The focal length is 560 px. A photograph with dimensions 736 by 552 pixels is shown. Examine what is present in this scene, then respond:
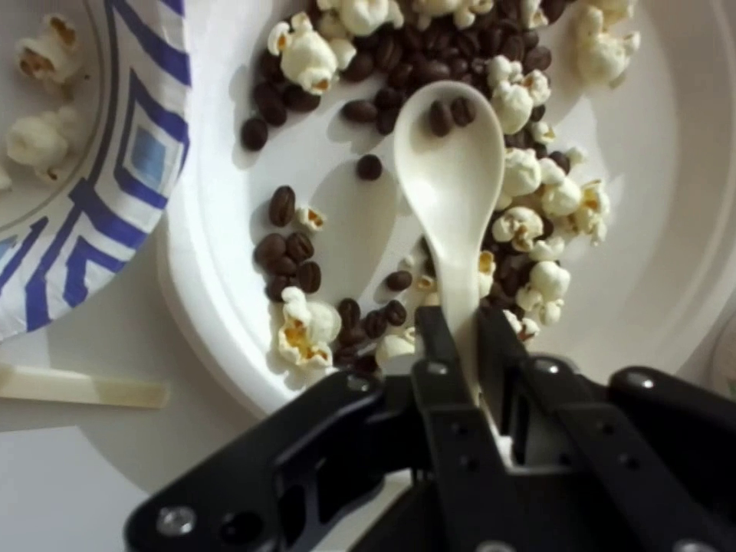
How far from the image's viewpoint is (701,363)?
0.824ft

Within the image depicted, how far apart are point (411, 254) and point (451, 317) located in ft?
0.13

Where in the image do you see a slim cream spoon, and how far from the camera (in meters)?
(448, 180), 0.178 meters

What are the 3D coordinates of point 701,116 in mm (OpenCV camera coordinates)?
(124, -59, 212)

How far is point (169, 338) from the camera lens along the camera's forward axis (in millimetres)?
188

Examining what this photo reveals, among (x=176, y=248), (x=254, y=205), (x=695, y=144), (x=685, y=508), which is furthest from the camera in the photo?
(x=695, y=144)

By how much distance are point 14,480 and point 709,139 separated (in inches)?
10.84

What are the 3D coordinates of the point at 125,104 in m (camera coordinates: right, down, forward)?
(-0.063, -0.045, 0.146)

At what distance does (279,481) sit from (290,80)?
12.1cm

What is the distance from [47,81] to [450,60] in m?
0.12

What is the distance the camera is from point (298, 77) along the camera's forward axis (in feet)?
0.53

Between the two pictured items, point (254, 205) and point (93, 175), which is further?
point (254, 205)

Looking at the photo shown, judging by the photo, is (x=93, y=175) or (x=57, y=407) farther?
(x=57, y=407)

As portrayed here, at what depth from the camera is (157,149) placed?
5.37 inches

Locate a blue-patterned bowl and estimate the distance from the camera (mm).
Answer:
(131,164), 139 mm

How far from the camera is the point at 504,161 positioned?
7.04 inches

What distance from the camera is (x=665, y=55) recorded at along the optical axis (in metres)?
0.20

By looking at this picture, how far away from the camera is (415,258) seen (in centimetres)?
20.0

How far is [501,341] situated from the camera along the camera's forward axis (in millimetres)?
145
